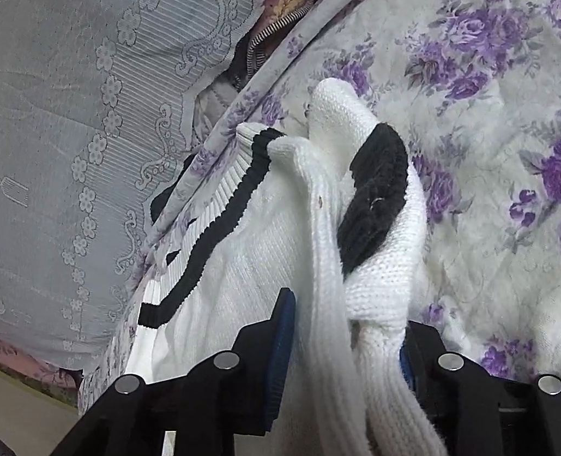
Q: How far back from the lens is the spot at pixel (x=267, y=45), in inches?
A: 15.3
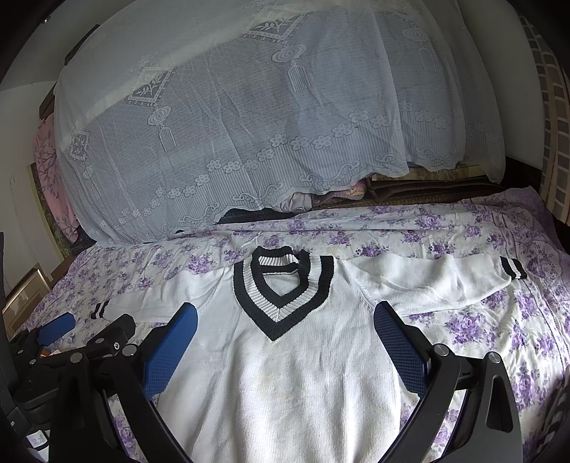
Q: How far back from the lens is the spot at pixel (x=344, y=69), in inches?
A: 16.7
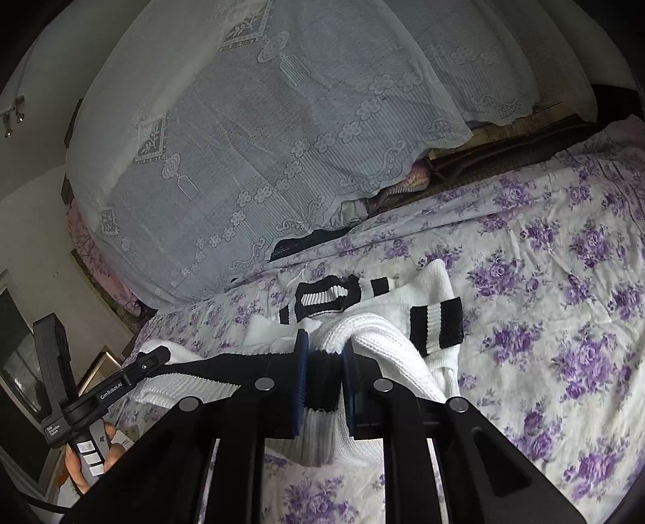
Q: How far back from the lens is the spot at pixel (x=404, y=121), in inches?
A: 15.9
